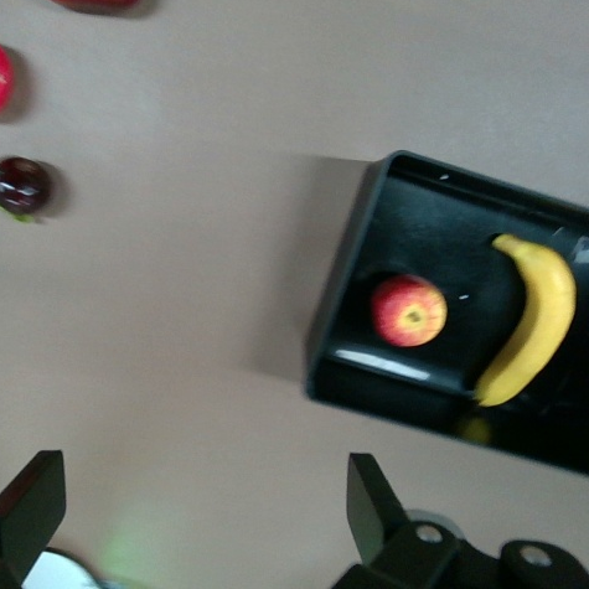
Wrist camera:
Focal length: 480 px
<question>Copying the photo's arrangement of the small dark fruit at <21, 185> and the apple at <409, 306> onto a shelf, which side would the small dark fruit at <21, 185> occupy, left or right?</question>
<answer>left</answer>
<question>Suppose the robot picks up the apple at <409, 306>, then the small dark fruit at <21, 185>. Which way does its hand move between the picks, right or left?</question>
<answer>left</answer>
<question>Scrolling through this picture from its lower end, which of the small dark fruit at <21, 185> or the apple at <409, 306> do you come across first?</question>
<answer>the apple</answer>
